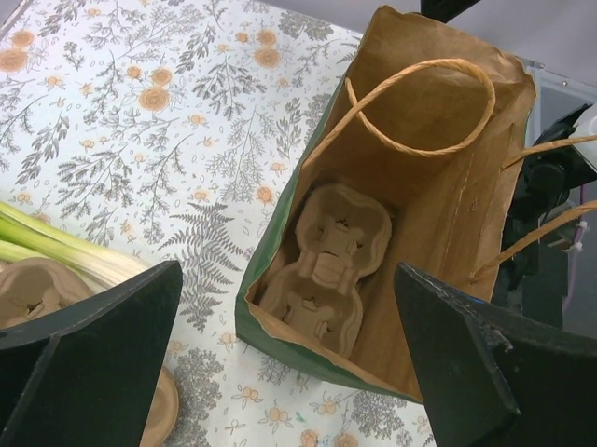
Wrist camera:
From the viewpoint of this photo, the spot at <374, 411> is 15.6 in away.
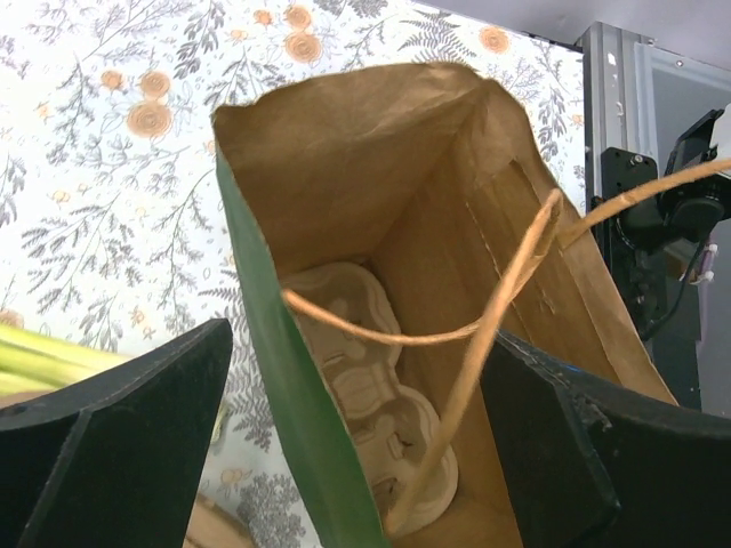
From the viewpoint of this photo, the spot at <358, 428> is 14.2 in away.
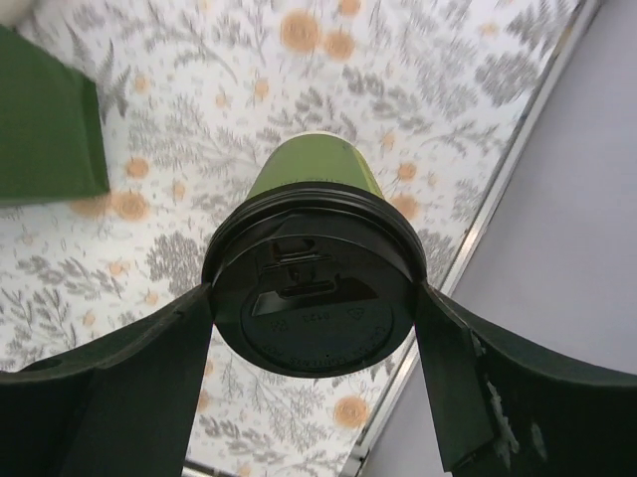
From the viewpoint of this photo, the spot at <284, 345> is 6.1 in away.
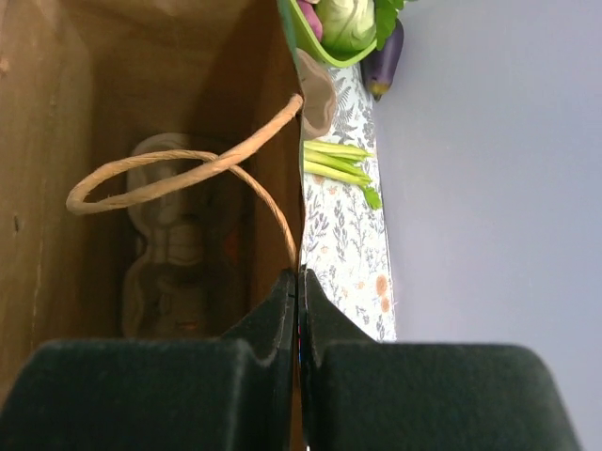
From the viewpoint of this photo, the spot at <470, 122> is 24.5 in away.
